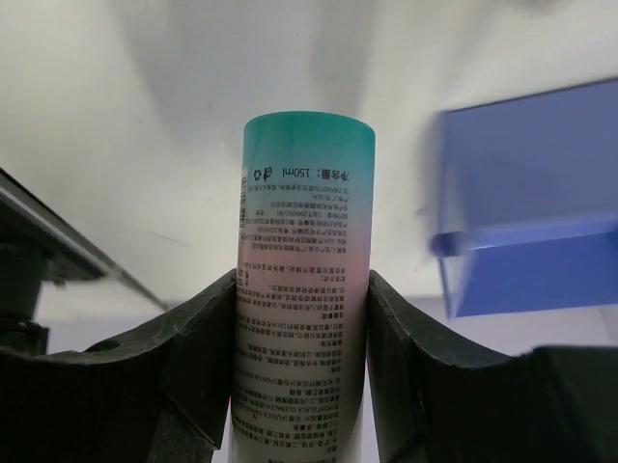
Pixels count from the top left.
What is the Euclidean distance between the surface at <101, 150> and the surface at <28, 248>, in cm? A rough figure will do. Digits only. 15
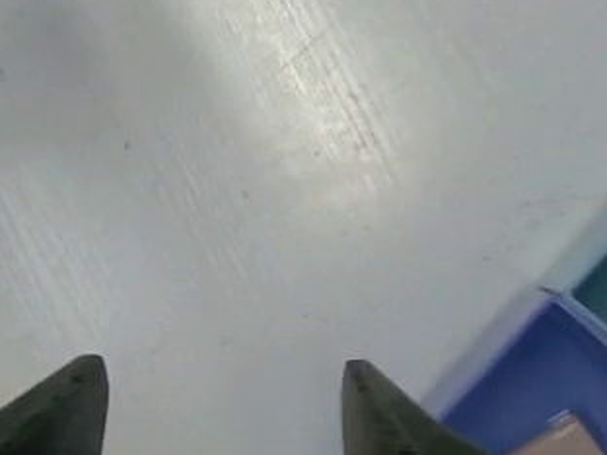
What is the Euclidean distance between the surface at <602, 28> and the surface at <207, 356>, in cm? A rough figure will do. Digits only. 23
